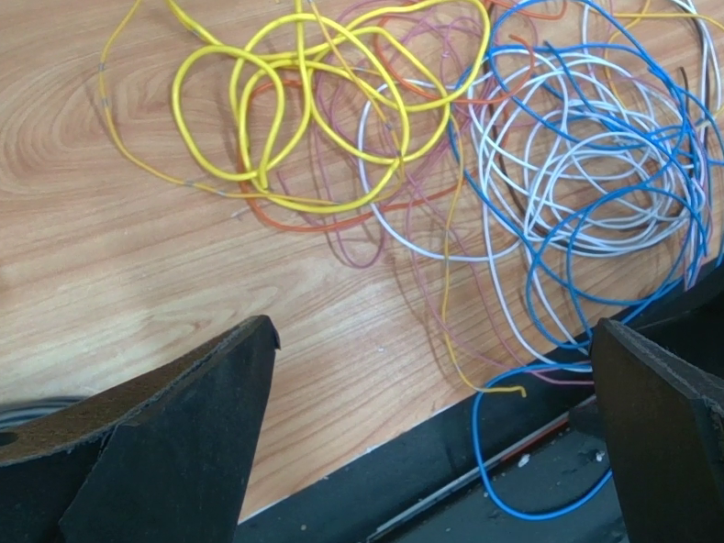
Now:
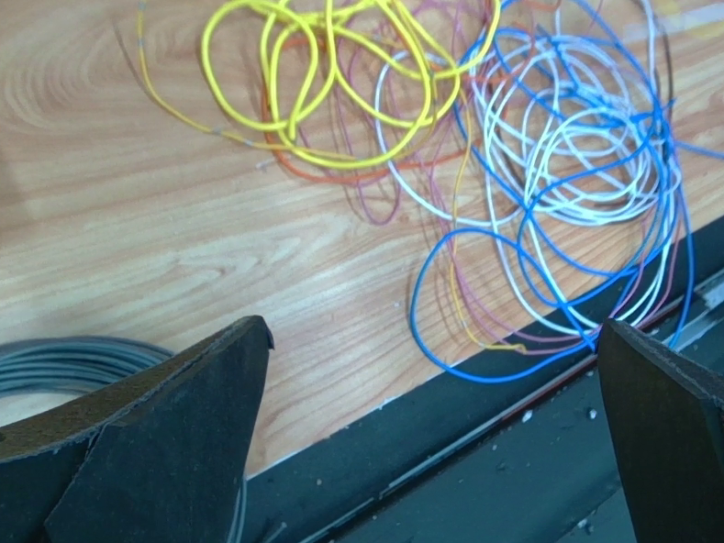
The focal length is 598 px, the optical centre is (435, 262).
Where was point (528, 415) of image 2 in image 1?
[525, 459]
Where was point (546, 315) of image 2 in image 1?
[548, 353]
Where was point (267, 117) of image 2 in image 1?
[240, 166]
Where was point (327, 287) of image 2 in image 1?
[305, 336]
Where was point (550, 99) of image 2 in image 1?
[558, 121]
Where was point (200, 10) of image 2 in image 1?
[172, 58]
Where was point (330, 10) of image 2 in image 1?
[302, 49]
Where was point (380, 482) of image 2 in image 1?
[363, 530]
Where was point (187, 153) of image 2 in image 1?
[160, 208]
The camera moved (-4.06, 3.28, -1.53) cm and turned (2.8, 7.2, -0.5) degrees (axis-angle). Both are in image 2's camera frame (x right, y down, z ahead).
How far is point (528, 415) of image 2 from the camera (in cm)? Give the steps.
In image 1: (525, 459)
Lens distortion: small
Corrected for the turn = (525, 459) rotated by (-2.8, -7.2, 0.5) degrees = (448, 490)
Parallax in x = 448 - 528 = -80 px
Pixels from centre = 448 - 435 = 13 px
Depth = (focal length * move right - pixels from centre * move ahead) / parallax = (598 * (-4.06) - 13 * (-1.53)) / (-80) = (-2427.88 - (-19.89)) / (-80) = -2407.99 / (-80) = 30.1 cm
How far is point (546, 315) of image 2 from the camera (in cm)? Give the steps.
In image 1: (548, 353)
Lens distortion: small
Corrected for the turn = (548, 353) rotated by (-2.8, -7.2, 0.5) degrees = (471, 382)
Parallax in x = 471 - 546 = -75 px
Pixels from centre = 471 - 435 = 36 px
Depth = (focal length * move right - pixels from centre * move ahead) / parallax = (598 * (-4.06) - 36 * (-1.53)) / (-75) = (-2427.88 - (-55.08)) / (-75) = -2372.8 / (-75) = 31.6 cm
